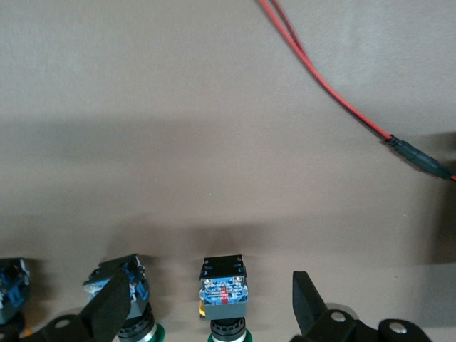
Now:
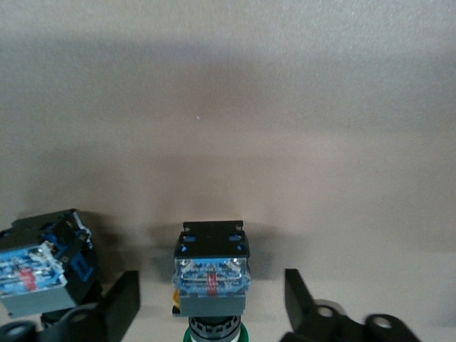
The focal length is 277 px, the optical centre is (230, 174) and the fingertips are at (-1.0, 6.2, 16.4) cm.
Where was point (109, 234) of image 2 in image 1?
[157, 269]
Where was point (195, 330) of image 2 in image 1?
[215, 331]
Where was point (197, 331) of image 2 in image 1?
[216, 331]
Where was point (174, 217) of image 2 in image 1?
[198, 255]
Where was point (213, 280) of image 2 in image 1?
[224, 292]
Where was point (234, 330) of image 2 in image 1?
[241, 329]
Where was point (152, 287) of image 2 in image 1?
[185, 305]
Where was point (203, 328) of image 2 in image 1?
[220, 328]
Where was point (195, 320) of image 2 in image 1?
[215, 324]
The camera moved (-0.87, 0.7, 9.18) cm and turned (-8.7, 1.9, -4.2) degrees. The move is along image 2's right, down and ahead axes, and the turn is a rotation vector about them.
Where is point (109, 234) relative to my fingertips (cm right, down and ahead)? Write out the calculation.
Same point in image 1: (157, 269)
Lens distortion: small
Without the rotation = (157, 269) rotated by (8.7, -1.9, 4.2) degrees = (145, 219)
Shift in x = 145 - 109 = 36 px
Pixels from centre = 145 - 230 = -85 px
Depth = (focal length * move right - pixels from centre * move ahead) / shift = (277 * (-0.87) - (-85) * 9.18) / 36 = (-240.99 - (-780.3)) / 36 = 539.31 / 36 = 15.0 cm
Right of the camera = (x - centre x) * depth / focal length = (109 - 230) * 15.0 / 277 = -6.6 cm
Down from the camera = (y - centre y) * depth / focal length = (234 - 174) * 15.0 / 277 = 3.2 cm
From the fingertips = (right, down, depth) - fingertips = (-6.6, 3.2, 15.0) - (-1.0, 6.2, 16.4) = (-5.6, -3.0, -1.4) cm
Between the fingers? no
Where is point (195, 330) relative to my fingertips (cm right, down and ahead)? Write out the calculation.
Same point in image 1: (215, 331)
Lens distortion: small
Without the rotation = (215, 331) rotated by (8.7, -1.9, 4.2) degrees = (198, 278)
Shift in y = 278 - 330 = -52 px
Pixels from centre = 278 - 174 = 104 px
Depth = (focal length * move down - pixels from centre * move ahead) / shift = (277 * 0.7 - 104 * 9.18) / (-52) = (193.9 - 954.72) / (-52) = -760.82 / (-52) = 14.6 cm
Right of the camera: about -1.8 cm
Down from the camera: about 8.4 cm
From the fingertips = (right, down, depth) - fingertips = (-1.8, 8.4, 14.6) - (-1.0, 6.2, 16.4) = (-0.8, 2.2, -1.8) cm
Between the fingers? no
